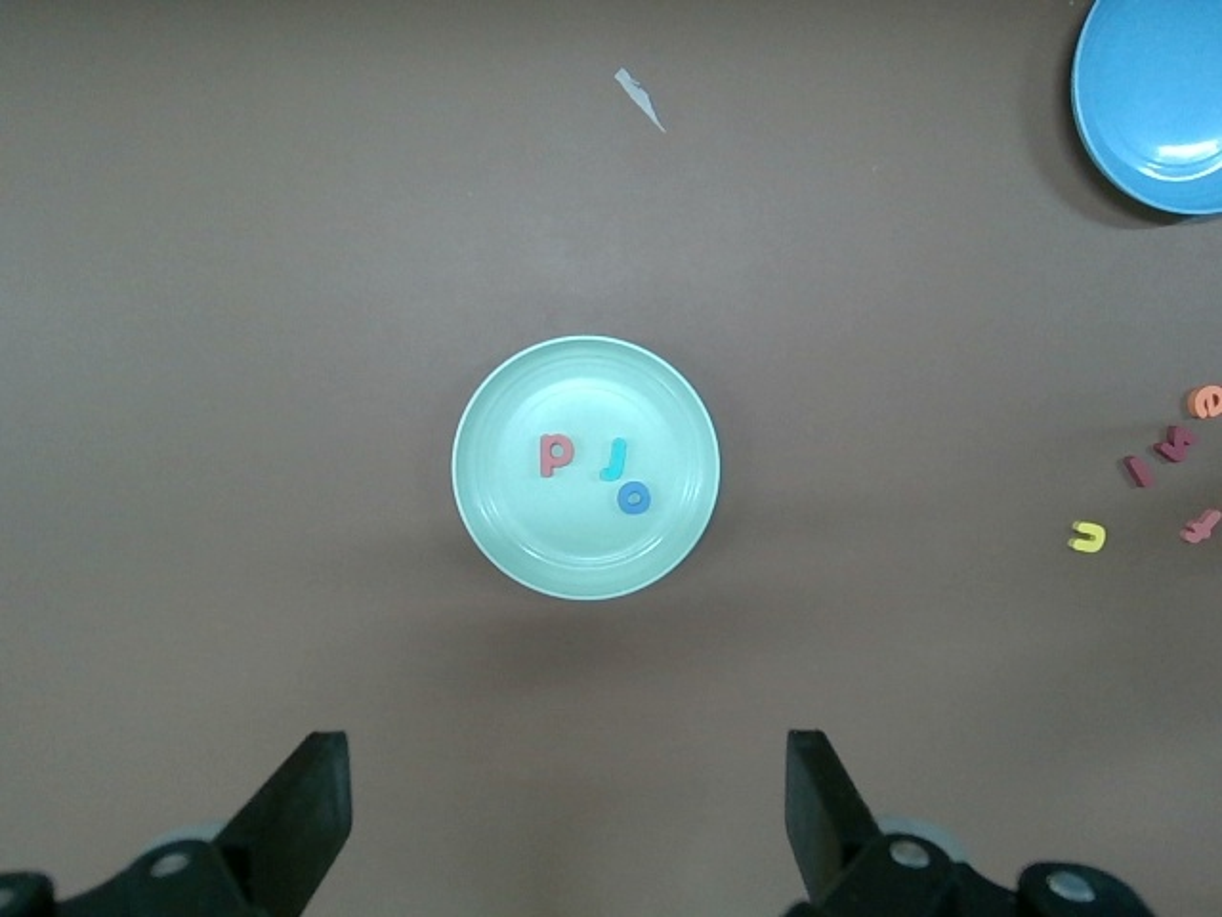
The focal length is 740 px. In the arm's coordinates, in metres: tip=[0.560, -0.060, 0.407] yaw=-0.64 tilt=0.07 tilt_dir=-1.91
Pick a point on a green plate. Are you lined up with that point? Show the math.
Green plate: at (587, 463)
Going straight down, the gripper lands at: (592, 466)
Gap right in the image ≈ -0.004 m
Gap up in the image ≈ 0.003 m
Image right, in the arm's axes = (cos(yaw), sin(yaw)) = (cos(-0.64), sin(-0.64)) = (0.802, -0.597)
Image up, in the arm's axes = (-sin(yaw), cos(yaw)) = (0.597, 0.802)
Move = gap right × image right + gap up × image up = -0.004 × (0.802, -0.597) + 0.003 × (0.597, 0.802) = (-0.001, 0.005) m
Target = tip + move = (0.560, -0.060) + (-0.001, 0.005) = (0.559, -0.055) m
Length of the move = √((-0.001)² + 0.005²) = 0.005 m
Lined up (within 0.02 m)? 0.005 < 0.02, so yes
